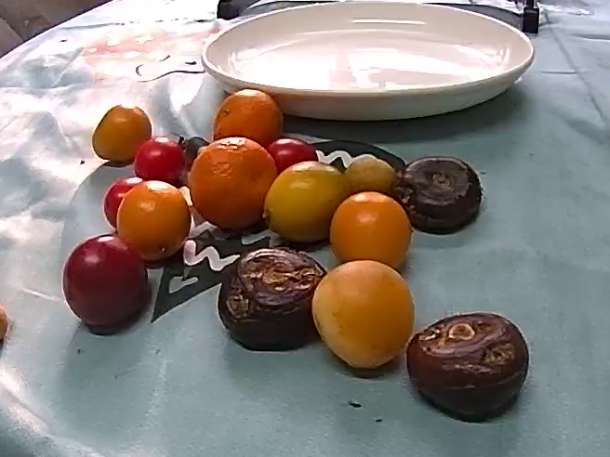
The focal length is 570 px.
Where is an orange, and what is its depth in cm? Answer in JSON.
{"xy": [231, 176], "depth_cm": 26.5}
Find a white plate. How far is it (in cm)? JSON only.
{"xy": [329, 58], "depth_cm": 45.0}
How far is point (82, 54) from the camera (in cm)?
49.5
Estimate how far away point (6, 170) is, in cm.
34.9
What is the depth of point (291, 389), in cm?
21.0
